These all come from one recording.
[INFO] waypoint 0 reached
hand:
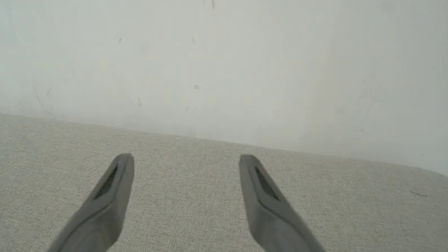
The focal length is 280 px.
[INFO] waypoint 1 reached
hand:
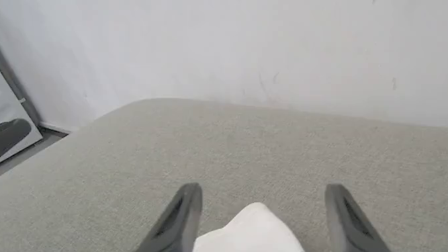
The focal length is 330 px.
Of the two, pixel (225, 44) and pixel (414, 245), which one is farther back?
pixel (225, 44)
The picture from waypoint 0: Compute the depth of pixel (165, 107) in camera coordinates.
approx. 580 millimeters
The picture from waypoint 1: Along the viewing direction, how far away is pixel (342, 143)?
approx. 332 millimeters
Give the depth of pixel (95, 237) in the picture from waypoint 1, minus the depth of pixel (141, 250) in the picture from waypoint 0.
52 millimeters
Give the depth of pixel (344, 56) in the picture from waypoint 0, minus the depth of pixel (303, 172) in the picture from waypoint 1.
185 millimeters
